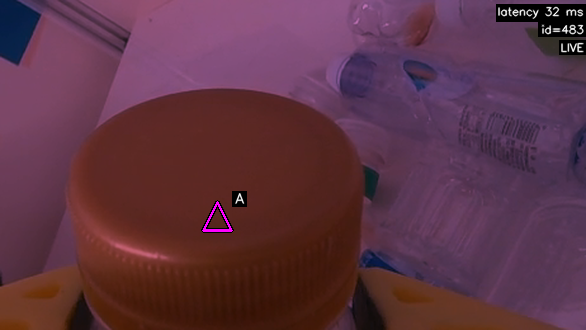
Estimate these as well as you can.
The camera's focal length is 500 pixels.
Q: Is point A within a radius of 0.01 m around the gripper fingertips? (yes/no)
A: no
